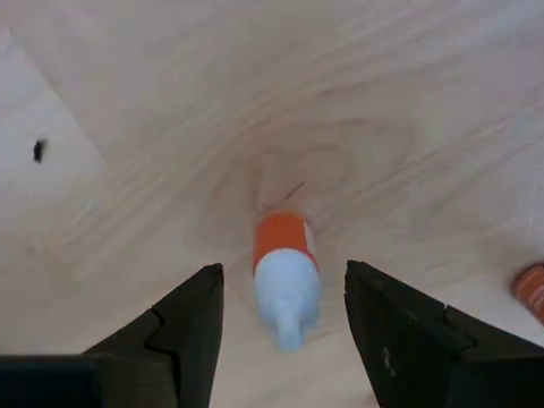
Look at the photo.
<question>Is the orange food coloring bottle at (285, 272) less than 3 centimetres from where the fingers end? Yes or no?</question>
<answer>Yes.</answer>
